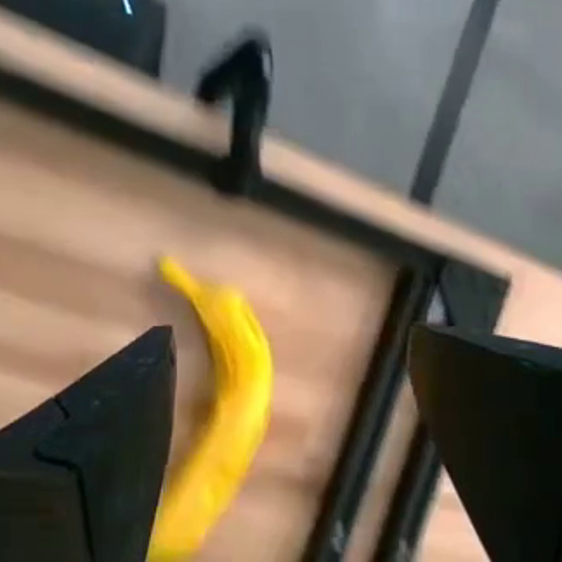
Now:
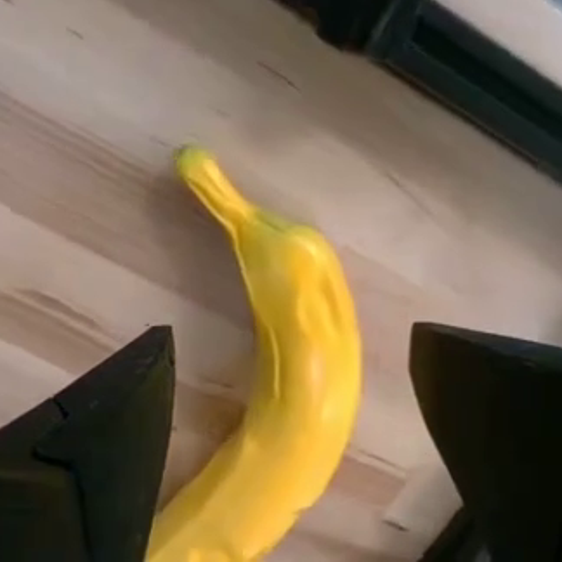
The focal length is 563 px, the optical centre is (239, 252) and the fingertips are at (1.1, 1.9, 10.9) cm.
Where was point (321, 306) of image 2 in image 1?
[247, 328]
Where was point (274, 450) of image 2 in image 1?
[235, 418]
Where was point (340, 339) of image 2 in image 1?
[260, 346]
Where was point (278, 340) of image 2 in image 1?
[229, 352]
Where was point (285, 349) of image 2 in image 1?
[233, 356]
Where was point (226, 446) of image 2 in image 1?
[208, 421]
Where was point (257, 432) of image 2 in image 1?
[227, 407]
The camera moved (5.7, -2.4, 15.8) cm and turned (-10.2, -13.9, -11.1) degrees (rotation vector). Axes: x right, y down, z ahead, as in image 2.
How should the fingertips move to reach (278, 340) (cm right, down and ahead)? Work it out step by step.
Match in image 1: (229, 352)
Lens distortion: small
Corrected for the turn = (229, 352) rotated by (10.2, 13.9, 11.1) degrees = (357, 262)
Shift in x = 357 - 278 = 79 px
Pixels from centre = 357 - 239 = 118 px
Depth = (focal length * move right - pixels from centre * move ahead) / shift = (563 * 5.7 - 118 * 15.8) / 79 = (3209.1 - 1864.4) / 79 = 1344.7 / 79 = 17.0 cm
Right of the camera = (x - centre x) * depth / focal length = (278 - 239) * 17.0 / 563 = 1.2 cm
Down from the camera = (y - centre y) * depth / focal length = (340 - 252) * 17.0 / 563 = 2.7 cm
From the fingertips = (right, down, depth) - fingertips = (1.2, 2.7, 17.0) - (1.1, 1.9, 10.9) = (0.1, 0.8, 6.1) cm
Between the fingers? no
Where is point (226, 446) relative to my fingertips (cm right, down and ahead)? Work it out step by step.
Match in image 1: (208, 421)
Lens distortion: small
Corrected for the turn = (208, 421) rotated by (10.2, 13.9, 11.1) degrees = (322, 322)
Shift in y = 322 - 446 = -124 px
Pixels from centre = 322 - 252 = 70 px
Depth = (focal length * move down - pixels from centre * move ahead) / shift = (563 * (-2.4) - 70 * 15.8) / (-124) = (-1351.2 - 1106) / (-124) = -2457.2 / (-124) = 19.8 cm
Right of the camera = (x - centre x) * depth / focal length = (226 - 239) * 19.8 / 563 = -0.5 cm
Down from the camera = (y - centre y) * depth / focal length = (446 - 252) * 19.8 / 563 = 6.8 cm
From the fingertips = (right, down, depth) - fingertips = (-0.5, 6.8, 19.8) - (1.1, 1.9, 10.9) = (-1.6, 4.9, 8.9) cm
Between the fingers? no
